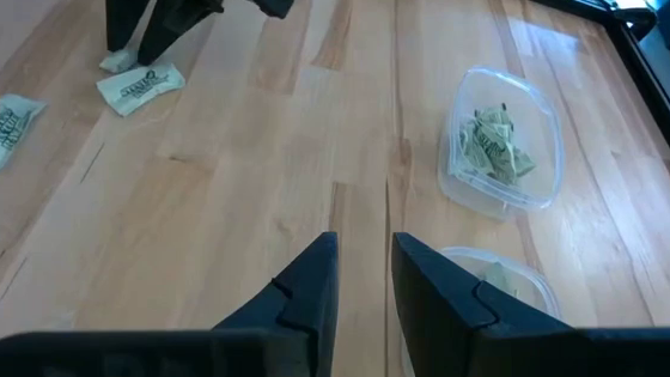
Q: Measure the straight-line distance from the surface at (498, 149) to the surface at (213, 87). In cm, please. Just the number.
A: 24.4
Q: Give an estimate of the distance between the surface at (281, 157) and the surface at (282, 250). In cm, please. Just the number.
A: 7.7
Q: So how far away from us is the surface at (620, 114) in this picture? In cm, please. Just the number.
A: 46.9
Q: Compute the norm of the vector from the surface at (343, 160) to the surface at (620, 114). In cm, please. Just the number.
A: 37.9
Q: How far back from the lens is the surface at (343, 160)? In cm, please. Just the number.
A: 31.6
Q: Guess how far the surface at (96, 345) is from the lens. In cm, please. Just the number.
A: 3.5
